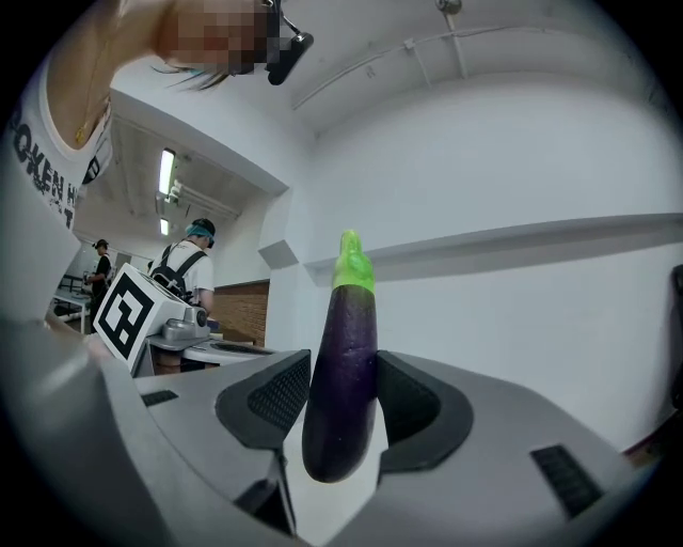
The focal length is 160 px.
1. Q: distance between the spot at pixel (276, 366) and the eggplant at pixel (345, 374)?
Approximately 4.2 centimeters.
2. For this image, is the camera closer to the spot at pixel (212, 177) or not, when compared with the eggplant at pixel (345, 374)? Yes or no?
No.
3. I want to know how far the spot at pixel (396, 370) is from the spot at pixel (418, 219).
Approximately 89.1 centimeters.
4. How far away does the spot at pixel (276, 366) sit from the point where this was shot?
Approximately 7.5 centimeters.
5. how far the spot at pixel (212, 193) from the spot at pixel (212, 177)
Approximately 55.4 centimeters.
6. How much distance separates the camera from the spot at pixel (396, 370)?
Approximately 7.8 centimeters.
7. How far is the spot at pixel (315, 214) from where the picture was taken?
Approximately 132.9 centimeters.
8. What's the camera's distance to the spot at pixel (212, 193)?
Approximately 281.7 centimeters.
